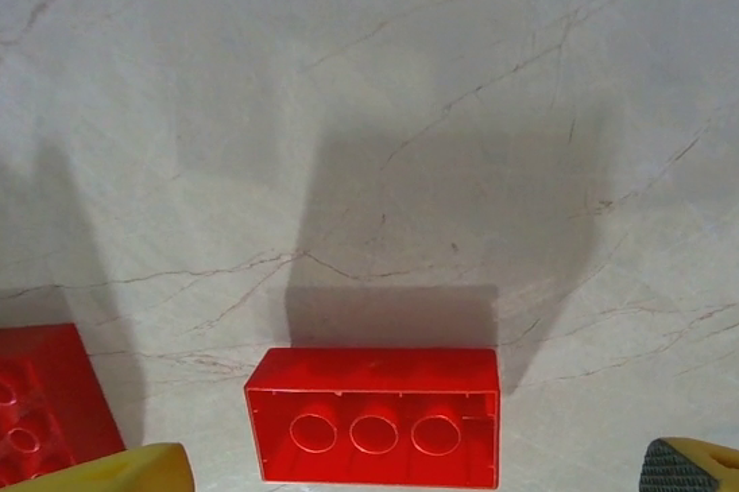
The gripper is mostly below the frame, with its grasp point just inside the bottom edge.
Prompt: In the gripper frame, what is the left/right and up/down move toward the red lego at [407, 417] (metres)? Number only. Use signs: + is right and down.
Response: (-0.002, 0.021)

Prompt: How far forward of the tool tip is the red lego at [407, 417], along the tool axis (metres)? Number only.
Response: 0.037

